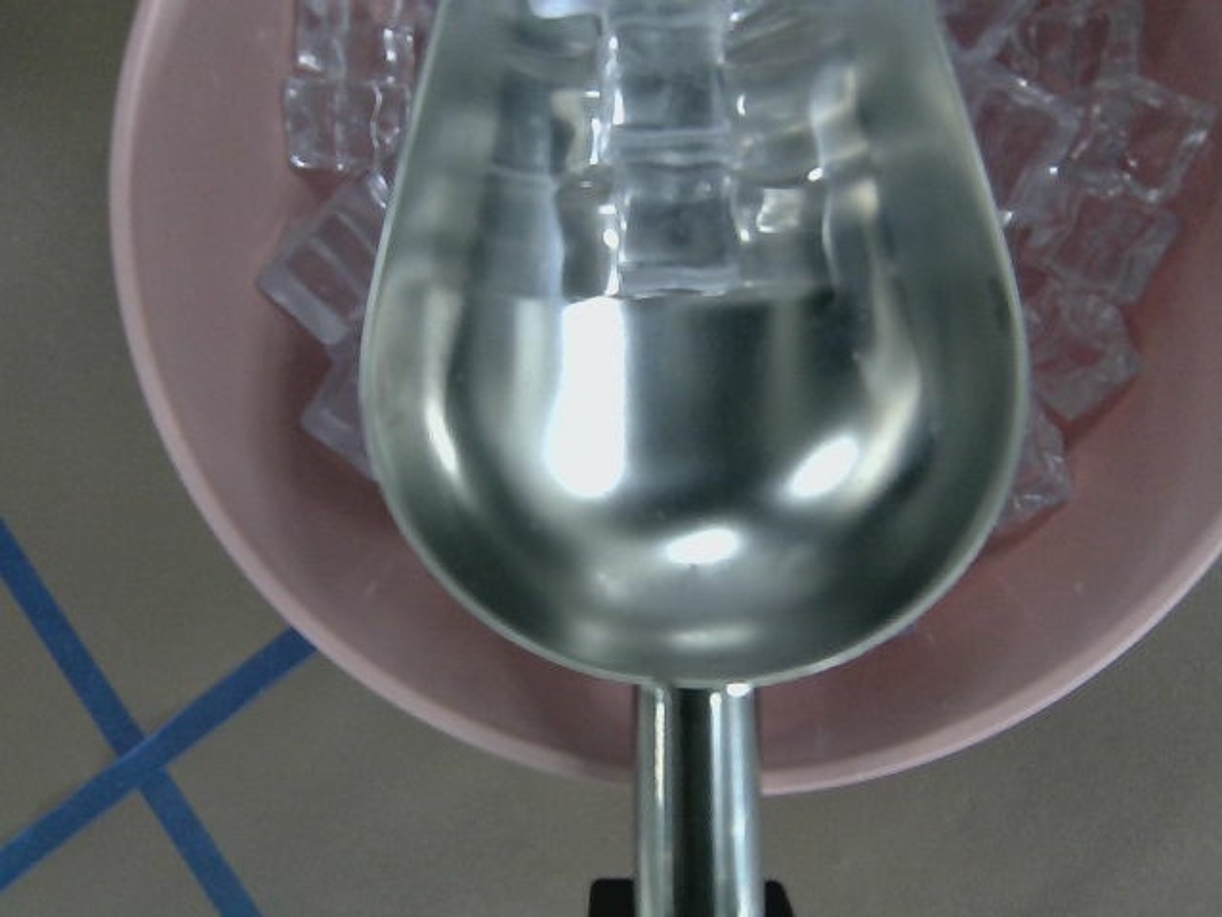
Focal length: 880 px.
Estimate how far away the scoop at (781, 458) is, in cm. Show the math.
Real span ≈ 9.5 cm
Edges: (373, 458), (1014, 458)
Span in the image = 1014 − 373 = 641 px
Distance = focal length × real span ÷ span in the image = 880 × 9.5 ÷ 641 = 13.0 cm
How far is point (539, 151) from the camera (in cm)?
15.4
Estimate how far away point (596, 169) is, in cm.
15.6
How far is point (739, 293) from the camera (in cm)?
14.9
